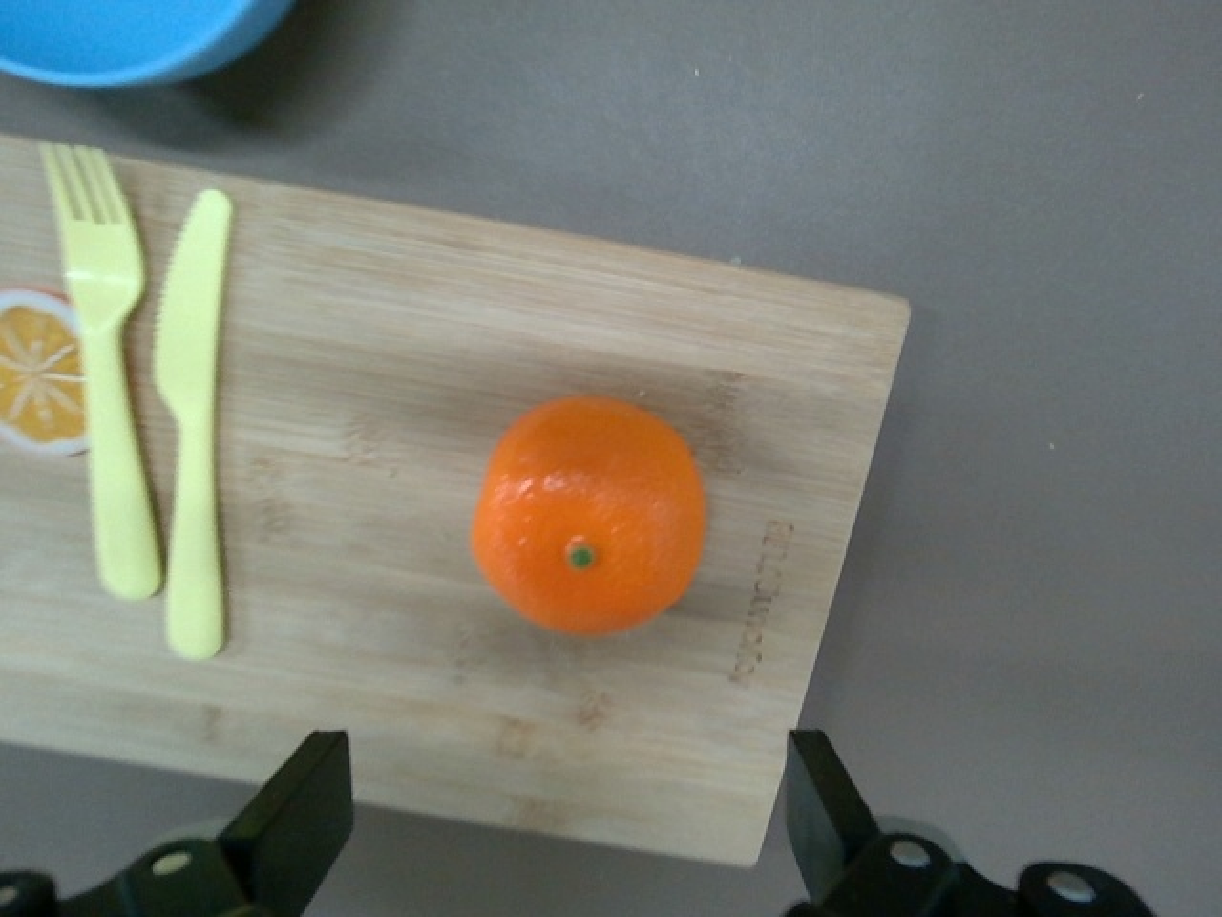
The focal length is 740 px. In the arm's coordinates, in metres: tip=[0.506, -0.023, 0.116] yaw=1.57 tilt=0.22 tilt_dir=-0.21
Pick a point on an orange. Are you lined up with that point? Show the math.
Orange: pixel (587, 530)
Going straight down, the gripper lands at: (590, 618)
Offset right in the picture: about 0.000 m
Offset up in the picture: about 0.029 m
Picture right, in the arm's axes = (cos(yaw), sin(yaw)) = (cos(1.57), sin(1.57)) = (0.001, 1.000)
Picture up, in the arm's axes = (-sin(yaw), cos(yaw)) = (-1.000, 0.001)
Move = offset right * picture right + offset up * picture up = 0.000 * (0.001, 1.000) + 0.029 * (-1.000, 0.001) = (-0.029, 0.000) m
Target = tip + move = (0.506, -0.023) + (-0.029, 0.000) = (0.477, -0.023) m
Length of the move = sqrt((-0.029)^2 + 0.000^2) = 0.029 m
Lined up (within 0.02 m)? 0.029 >= 0.02, so no
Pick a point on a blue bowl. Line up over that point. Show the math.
Blue bowl: pixel (65, 42)
Going straight down, the gripper lands at: (590, 618)
Offset right in the picture: about -0.149 m
Offset up in the picture: about 0.164 m
Picture right, in the arm's axes = (cos(yaw), sin(yaw)) = (cos(1.57), sin(1.57)) = (0.001, 1.000)
Picture up, in the arm's axes = (-sin(yaw), cos(yaw)) = (-1.000, 0.001)
Move = offset right * picture right + offset up * picture up = -0.149 * (0.001, 1.000) + 0.164 * (-1.000, 0.001) = (-0.164, -0.149) m
Target = tip + move = (0.506, -0.023) + (-0.164, -0.149) = (0.342, -0.172) m
Length of the move = sqrt((-0.164)^2 + (-0.149)^2) = 0.222 m
Lined up already (within 0.02 m)? 0.222 >= 0.02, so no
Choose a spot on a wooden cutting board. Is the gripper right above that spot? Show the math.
Wooden cutting board: pixel (392, 333)
Going straight down, the gripper lands at: (590, 618)
Offset right in the picture: about -0.070 m
Offset up in the picture: about 0.078 m
Picture right, in the arm's axes = (cos(yaw), sin(yaw)) = (cos(1.57), sin(1.57)) = (0.001, 1.000)
Picture up, in the arm's axes = (-sin(yaw), cos(yaw)) = (-1.000, 0.001)
Move = offset right * picture right + offset up * picture up = -0.070 * (0.001, 1.000) + 0.078 * (-1.000, 0.001) = (-0.078, -0.070) m
Target = tip + move = (0.506, -0.023) + (-0.078, -0.070) = (0.428, -0.093) m
Length of the move = sqrt((-0.078)^2 + (-0.070)^2) = 0.105 m
Lined up (within 0.02 m)? 0.105 >= 0.02, so no
